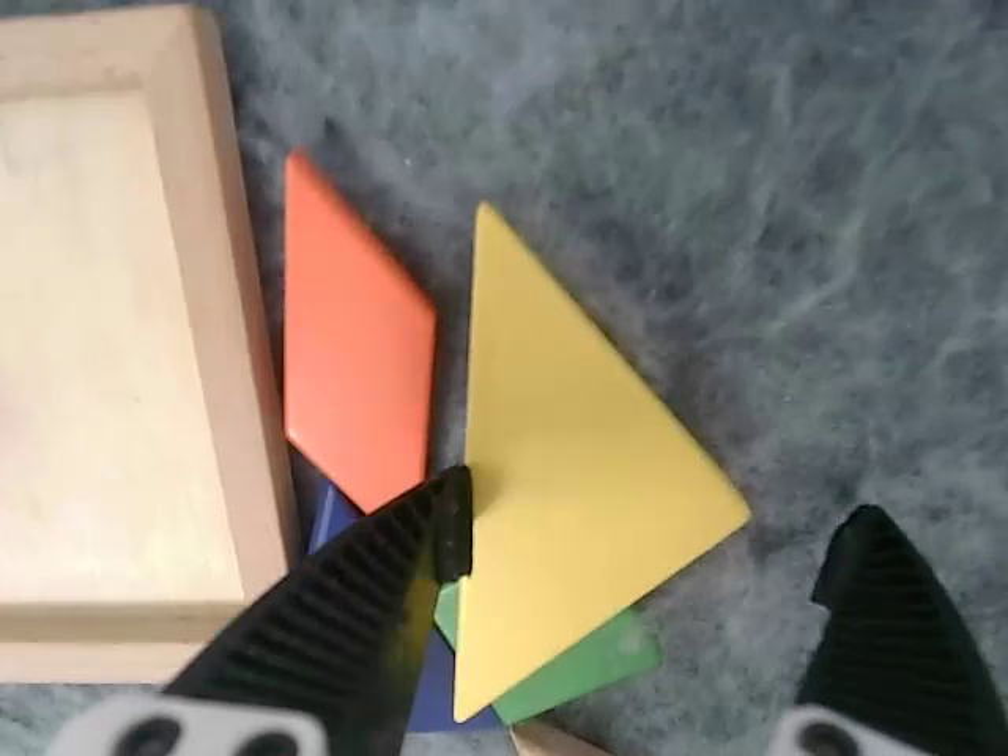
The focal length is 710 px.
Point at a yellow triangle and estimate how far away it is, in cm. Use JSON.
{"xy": [600, 496], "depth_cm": 12.0}
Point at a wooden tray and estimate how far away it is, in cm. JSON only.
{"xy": [145, 479], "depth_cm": 14.0}
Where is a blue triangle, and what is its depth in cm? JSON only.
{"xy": [337, 512], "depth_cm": 12.9}
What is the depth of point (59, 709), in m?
0.16
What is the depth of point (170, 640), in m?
0.14
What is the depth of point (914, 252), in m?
0.12
